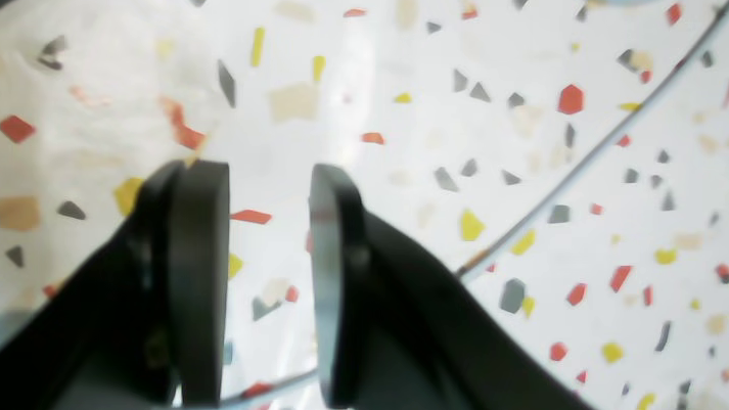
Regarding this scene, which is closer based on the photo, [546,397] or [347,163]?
[546,397]

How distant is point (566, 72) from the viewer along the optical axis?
0.810 feet

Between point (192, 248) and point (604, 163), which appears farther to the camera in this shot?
point (604, 163)

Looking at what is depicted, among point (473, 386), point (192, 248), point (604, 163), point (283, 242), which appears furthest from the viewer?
point (604, 163)

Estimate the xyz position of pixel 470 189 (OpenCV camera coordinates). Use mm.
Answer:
(39, -5, 229)

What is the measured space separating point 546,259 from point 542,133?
0.051 m

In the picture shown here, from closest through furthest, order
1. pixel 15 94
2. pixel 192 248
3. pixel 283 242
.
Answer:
pixel 192 248 → pixel 15 94 → pixel 283 242

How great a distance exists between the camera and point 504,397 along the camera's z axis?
65 mm

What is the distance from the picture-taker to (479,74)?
0.749 feet

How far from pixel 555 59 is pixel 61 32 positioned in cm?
18.4

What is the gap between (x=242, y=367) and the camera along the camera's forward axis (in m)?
0.188

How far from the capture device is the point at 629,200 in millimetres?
266

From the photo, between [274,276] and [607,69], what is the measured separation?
0.164 meters

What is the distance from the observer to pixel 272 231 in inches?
7.57

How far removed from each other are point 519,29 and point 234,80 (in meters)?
0.116

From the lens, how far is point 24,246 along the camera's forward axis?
0.154 metres

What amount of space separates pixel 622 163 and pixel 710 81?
0.198 feet

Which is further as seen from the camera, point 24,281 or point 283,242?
point 283,242

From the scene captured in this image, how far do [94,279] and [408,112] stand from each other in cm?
15.5

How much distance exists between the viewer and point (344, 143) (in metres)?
0.203

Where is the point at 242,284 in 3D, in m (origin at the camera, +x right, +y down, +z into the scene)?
(-0.042, 0.027, 0.188)

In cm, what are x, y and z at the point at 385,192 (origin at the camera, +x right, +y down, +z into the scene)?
(0.7, -0.4, 21.2)

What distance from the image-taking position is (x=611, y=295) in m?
0.264
